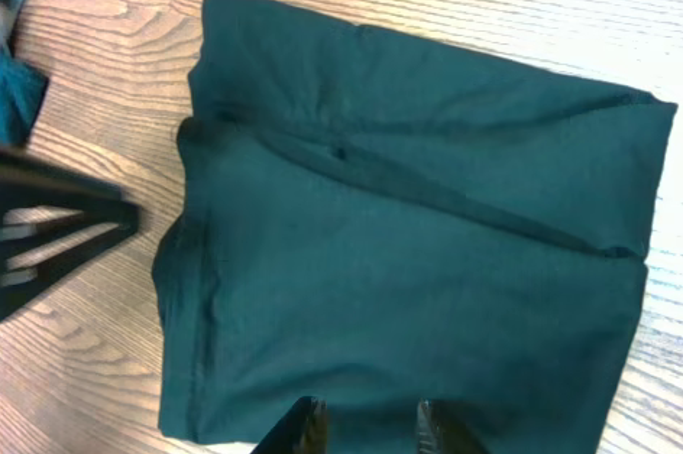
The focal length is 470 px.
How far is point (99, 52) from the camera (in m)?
0.405
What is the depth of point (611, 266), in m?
0.248
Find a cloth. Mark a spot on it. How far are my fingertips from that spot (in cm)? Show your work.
Where the fingertips would meet: at (368, 423), depth ~ 9.5 cm
Cloth: at (407, 239), depth ~ 29.5 cm
Ahead = object depth - fingertip depth = 29.5 - 9.5 = 20.0 cm
Right of the fingertips ~ 2.4 cm
Down from the fingertips ~ -4.2 cm
Distance = sqrt(ahead**2 + right**2 + down**2) = sqrt(20.0**2 + 2.4**2 + (-4.2)**2) = 20.6 cm
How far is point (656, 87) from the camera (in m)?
0.243
